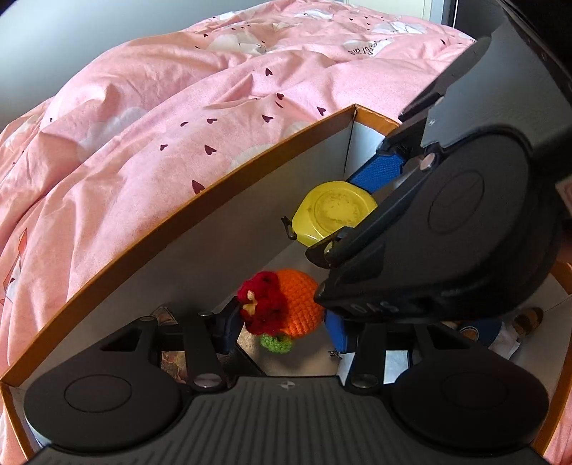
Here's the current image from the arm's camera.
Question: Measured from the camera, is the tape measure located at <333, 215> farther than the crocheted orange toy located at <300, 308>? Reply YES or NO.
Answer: YES.

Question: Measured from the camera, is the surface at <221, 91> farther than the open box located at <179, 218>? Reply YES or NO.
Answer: YES.

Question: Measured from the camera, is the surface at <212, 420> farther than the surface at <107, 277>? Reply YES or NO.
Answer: NO.

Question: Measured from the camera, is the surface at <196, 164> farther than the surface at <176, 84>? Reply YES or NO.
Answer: NO.

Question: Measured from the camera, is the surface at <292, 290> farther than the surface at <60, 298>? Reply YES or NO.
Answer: NO.

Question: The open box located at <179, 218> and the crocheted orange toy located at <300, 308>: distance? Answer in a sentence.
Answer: The crocheted orange toy located at <300, 308> lies at a distance from the open box located at <179, 218> of about 0.075 m.

